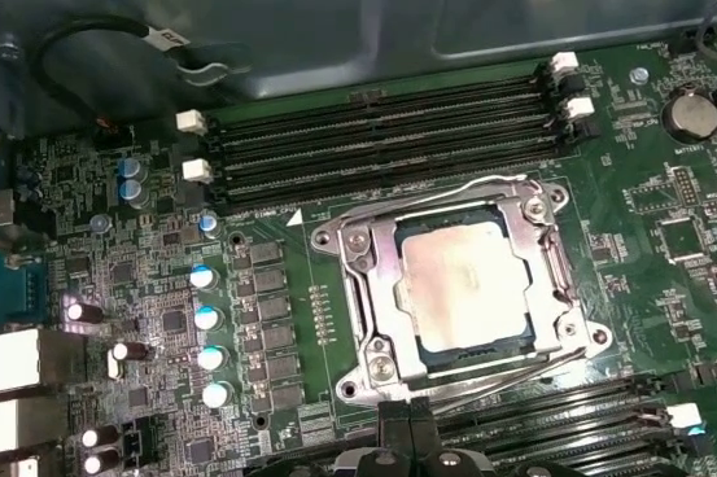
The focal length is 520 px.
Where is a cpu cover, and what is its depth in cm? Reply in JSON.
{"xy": [372, 297], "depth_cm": 18.6}
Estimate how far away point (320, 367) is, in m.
0.184
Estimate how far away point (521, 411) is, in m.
0.180
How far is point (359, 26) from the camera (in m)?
0.186
